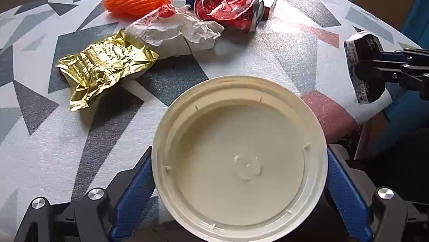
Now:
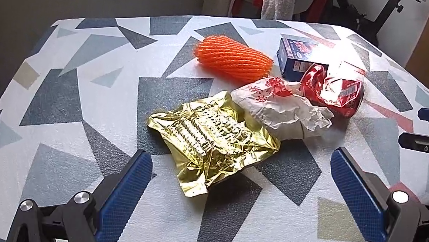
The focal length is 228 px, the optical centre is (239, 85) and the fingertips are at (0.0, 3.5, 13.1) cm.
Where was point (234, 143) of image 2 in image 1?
[116, 63]
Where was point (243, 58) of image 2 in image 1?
out of view
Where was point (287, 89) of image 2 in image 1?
[171, 10]
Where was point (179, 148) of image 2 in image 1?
[73, 78]
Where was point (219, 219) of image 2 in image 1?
[102, 133]
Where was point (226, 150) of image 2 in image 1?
[107, 68]
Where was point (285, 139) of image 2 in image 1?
[171, 55]
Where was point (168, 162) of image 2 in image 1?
[68, 92]
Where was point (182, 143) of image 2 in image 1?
[77, 73]
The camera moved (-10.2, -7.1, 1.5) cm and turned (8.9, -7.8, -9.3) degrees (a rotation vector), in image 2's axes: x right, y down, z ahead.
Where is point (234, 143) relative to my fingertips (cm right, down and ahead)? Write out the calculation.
In image 1: (116, 63)
Lens distortion: too large to triangulate
Estimated depth ≈ 24.4 cm
Right of the camera ≈ -0.6 cm
Down from the camera ≈ 6.4 cm
Offset = (right, down, depth) - fingertips = (-0.6, 6.4, 24.4) - (0.0, 3.5, 13.1) = (-0.6, 2.9, 11.3) cm
If I closed now, would that point be between the fingertips? no
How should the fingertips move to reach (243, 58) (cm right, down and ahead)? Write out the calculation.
In image 1: out of view, so can't triangulate
Estimated depth ≈ 35.6 cm
Right of the camera = (x - centre x) · depth / focal length = (243 - 239) · 35.6 / 228 = 0.6 cm
Down from the camera = (y - centre y) · depth / focal length = (58 - 85) · 35.6 / 228 = -4.2 cm
Offset = (right, down, depth) - fingertips = (0.6, -4.2, 35.6) - (0.0, 3.5, 13.1) = (0.6, -7.7, 22.5) cm
If I closed now, would that point be between the fingertips? no
